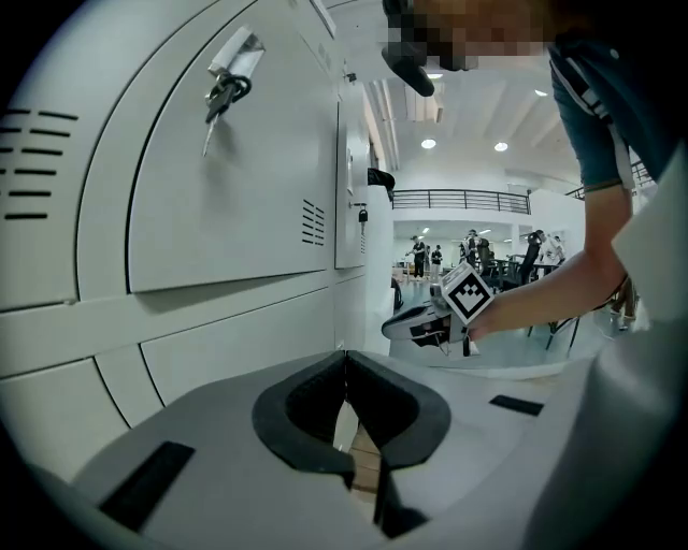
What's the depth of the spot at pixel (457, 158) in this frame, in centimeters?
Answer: Depth: 516.9 centimeters.
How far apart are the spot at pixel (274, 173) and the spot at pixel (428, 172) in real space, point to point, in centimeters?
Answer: Around 813.2 centimeters, point to point.
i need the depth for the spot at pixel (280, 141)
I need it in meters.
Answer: Maybe 0.149 meters.
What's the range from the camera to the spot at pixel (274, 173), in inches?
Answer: It's 5.9 inches away.
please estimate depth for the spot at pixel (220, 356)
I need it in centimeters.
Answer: I'd estimate 10.5 centimeters.
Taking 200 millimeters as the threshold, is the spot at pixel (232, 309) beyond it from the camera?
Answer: no
